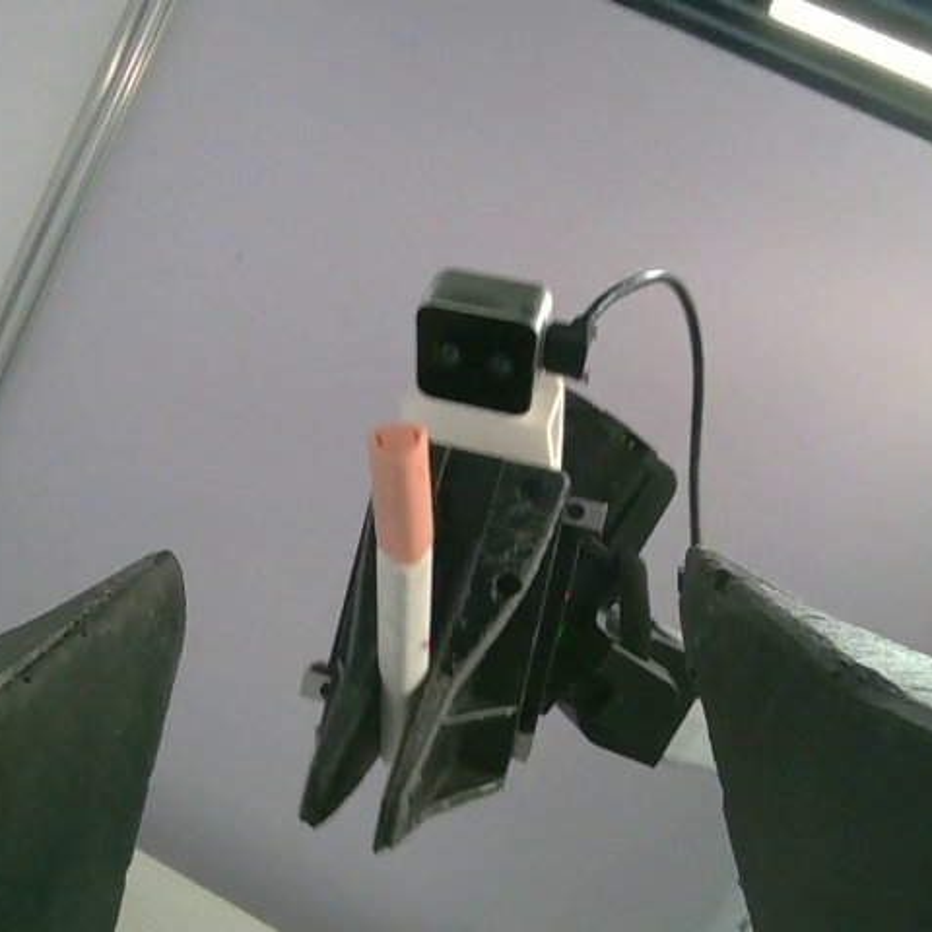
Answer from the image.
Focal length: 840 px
(1) Within 2 centimetres, is the end effector aimed at the white pen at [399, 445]?
Solution: yes
(2) What's the forward offset of the white pen from the fingertips along the tool axis? Roughly is fine. Don't use digits.
Solution: three centimetres
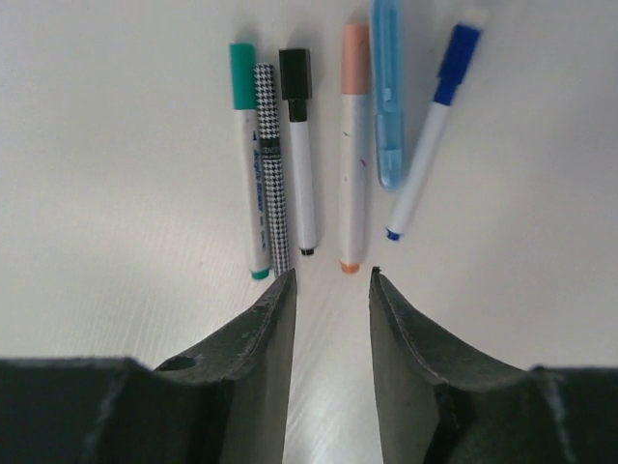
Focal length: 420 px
(3) Within 1 centimetre, is the end effector aimed at the white pen at [355, 65]?
Solution: no
(4) What's the forward offset of the cap at [355, 31] from the fingertips along the tool axis? Roughly is fine. Don't use digits.
Solution: eleven centimetres
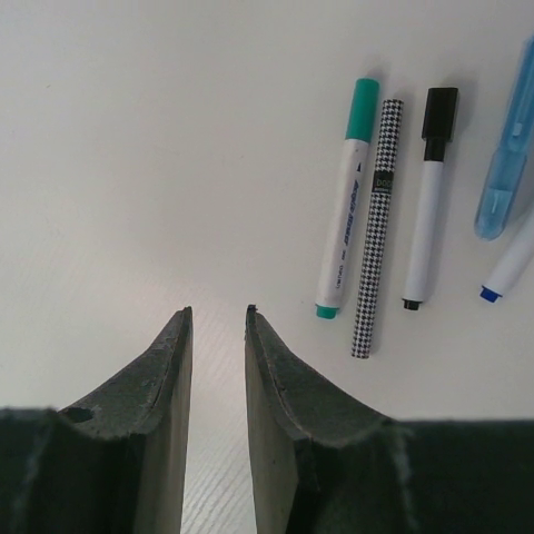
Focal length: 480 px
(5) What's the forward offset of the white pen at [441, 95] from the fingertips along the tool axis? Roughly is fine. Don't use digits.
Solution: twelve centimetres
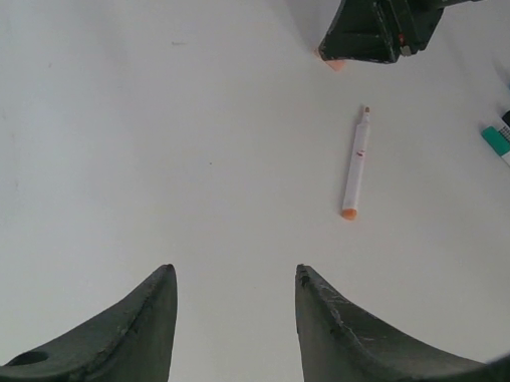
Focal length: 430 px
(6) What's the forward offset of the white pen at [363, 129] from the fingertips along the tool axis? Roughly is fine. Don't use digits.
Solution: twenty-four centimetres
